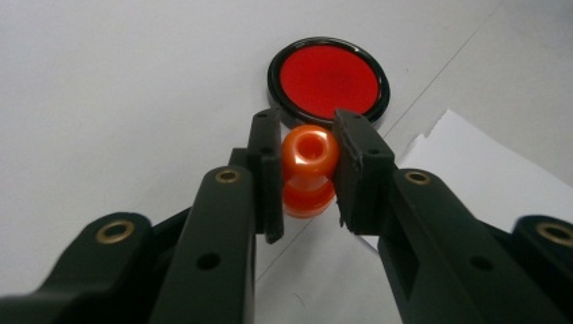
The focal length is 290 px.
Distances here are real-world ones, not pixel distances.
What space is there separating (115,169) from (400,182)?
12.5 cm

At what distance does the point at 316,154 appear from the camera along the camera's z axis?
10.3 cm

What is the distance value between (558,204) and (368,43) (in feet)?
0.47

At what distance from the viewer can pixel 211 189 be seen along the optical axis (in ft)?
0.23

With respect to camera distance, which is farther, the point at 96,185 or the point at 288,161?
the point at 96,185

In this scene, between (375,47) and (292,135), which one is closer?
(292,135)

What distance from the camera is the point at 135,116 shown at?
0.497 feet

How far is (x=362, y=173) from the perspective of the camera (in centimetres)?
8.1

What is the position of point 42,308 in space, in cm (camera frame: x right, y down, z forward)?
(-3.1, 1.8, 3.7)

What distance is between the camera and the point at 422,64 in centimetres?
19.4

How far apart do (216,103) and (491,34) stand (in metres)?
0.21

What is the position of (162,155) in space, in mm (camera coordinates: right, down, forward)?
(-60, -3, 142)

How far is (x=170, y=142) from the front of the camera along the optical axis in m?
0.15

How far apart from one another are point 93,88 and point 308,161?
13.2 centimetres

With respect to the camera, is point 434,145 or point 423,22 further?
point 423,22

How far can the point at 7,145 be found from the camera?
13.7 centimetres

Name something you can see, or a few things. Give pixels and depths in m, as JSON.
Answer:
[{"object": "orange stamp", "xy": [308, 168], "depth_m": 0.098}, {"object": "white table", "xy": [102, 101], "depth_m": 0.154}]

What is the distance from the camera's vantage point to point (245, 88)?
16.8 cm
